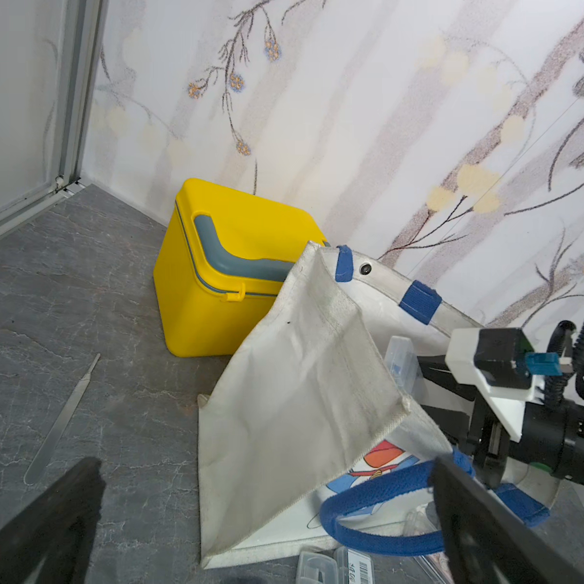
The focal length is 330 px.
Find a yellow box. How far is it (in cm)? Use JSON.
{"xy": [237, 238], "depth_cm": 34.9}
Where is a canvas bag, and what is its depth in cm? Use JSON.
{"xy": [312, 424], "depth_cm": 22.9}
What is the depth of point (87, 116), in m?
0.496
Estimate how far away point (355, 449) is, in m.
0.192
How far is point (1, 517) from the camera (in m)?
0.237
